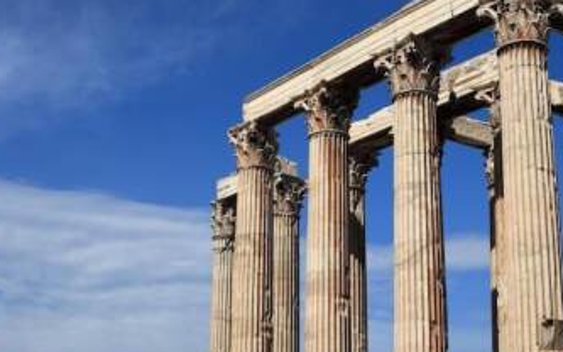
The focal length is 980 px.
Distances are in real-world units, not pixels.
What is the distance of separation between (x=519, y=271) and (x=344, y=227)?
30.3 ft

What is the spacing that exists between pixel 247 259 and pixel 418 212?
964 centimetres

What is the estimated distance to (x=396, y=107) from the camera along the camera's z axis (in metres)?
30.0

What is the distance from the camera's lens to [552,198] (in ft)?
80.3

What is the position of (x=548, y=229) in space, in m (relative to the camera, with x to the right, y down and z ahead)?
(6.69, 1.33, 24.14)

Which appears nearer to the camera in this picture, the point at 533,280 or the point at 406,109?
the point at 533,280

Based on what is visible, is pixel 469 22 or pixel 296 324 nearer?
pixel 469 22

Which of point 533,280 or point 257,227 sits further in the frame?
point 257,227

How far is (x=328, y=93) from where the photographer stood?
33863mm

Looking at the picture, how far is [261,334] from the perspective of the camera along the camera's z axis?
3550 cm

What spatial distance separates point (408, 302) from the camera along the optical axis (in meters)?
27.6

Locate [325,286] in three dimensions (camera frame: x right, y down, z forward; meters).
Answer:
(1.43, 3.59, 31.52)

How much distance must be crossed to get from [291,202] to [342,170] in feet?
28.1

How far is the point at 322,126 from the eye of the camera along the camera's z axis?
3376 centimetres

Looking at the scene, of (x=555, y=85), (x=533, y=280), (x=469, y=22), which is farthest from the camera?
(x=555, y=85)

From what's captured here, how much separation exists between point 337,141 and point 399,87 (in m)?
4.26

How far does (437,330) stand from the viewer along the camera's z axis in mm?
27421

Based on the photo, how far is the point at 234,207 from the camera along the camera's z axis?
45.8 metres

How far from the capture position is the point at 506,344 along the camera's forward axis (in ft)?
78.5

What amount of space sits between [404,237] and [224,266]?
1754 cm

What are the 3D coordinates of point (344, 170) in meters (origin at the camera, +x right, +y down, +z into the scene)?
(2.14, -0.20, 33.30)

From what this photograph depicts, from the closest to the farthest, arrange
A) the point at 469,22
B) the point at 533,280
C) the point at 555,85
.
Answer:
the point at 533,280
the point at 469,22
the point at 555,85

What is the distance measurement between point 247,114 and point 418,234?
12.0 meters
